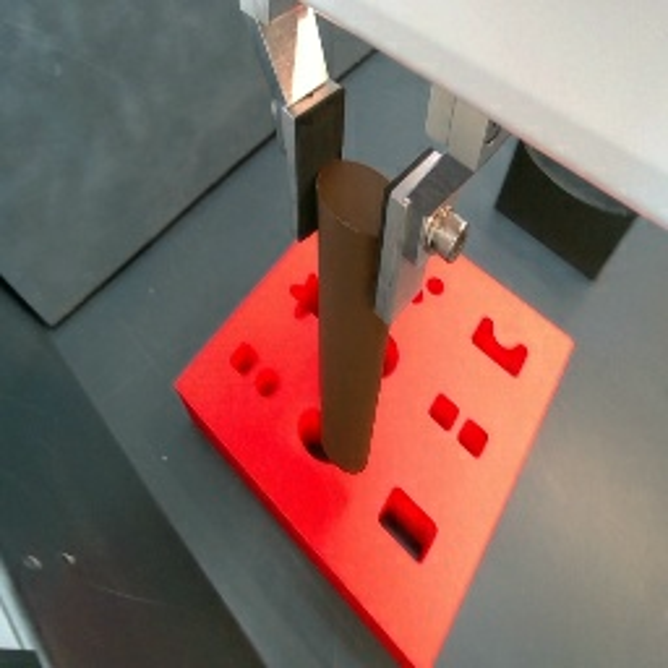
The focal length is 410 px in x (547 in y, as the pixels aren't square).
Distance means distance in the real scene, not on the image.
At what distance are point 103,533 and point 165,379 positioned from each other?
0.140m

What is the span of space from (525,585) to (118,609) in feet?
0.905

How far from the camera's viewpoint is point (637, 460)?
0.343 meters

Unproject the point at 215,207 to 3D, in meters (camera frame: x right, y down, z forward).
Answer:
(-0.124, -0.109, 0.458)

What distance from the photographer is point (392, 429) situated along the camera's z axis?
300 mm

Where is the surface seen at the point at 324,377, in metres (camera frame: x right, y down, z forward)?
(-0.001, 0.015, 0.197)

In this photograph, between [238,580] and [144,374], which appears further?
[144,374]

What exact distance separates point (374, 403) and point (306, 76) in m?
0.121

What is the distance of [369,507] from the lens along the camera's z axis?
27.8 cm

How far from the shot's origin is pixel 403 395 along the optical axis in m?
0.311

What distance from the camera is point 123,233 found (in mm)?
414

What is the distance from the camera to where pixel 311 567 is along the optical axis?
1.006 feet

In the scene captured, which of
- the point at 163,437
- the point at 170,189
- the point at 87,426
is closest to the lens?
the point at 87,426

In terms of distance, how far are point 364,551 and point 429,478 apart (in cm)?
6.0

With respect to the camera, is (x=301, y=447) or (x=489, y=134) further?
(x=301, y=447)

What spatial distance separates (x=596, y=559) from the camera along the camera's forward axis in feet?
1.021

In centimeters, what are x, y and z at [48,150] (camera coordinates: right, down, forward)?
(-25.7, -12.9, 37.3)

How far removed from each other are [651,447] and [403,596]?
0.253 m

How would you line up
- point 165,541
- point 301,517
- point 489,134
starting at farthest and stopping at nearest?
point 165,541, point 301,517, point 489,134

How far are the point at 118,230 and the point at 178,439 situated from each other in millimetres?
180

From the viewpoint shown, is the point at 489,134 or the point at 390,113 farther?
the point at 390,113

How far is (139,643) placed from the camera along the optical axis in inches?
8.04

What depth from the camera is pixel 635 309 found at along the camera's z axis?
40.6 cm
